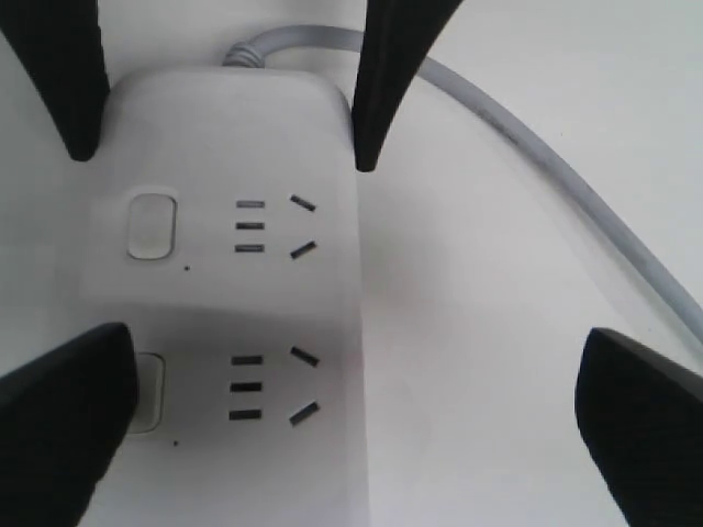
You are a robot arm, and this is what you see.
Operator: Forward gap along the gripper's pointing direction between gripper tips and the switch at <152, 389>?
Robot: 1.2 cm
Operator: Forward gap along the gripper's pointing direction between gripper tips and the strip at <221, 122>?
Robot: 6.0 cm
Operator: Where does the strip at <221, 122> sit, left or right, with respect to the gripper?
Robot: Left
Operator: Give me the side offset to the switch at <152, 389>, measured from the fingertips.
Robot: Left 5.0 cm
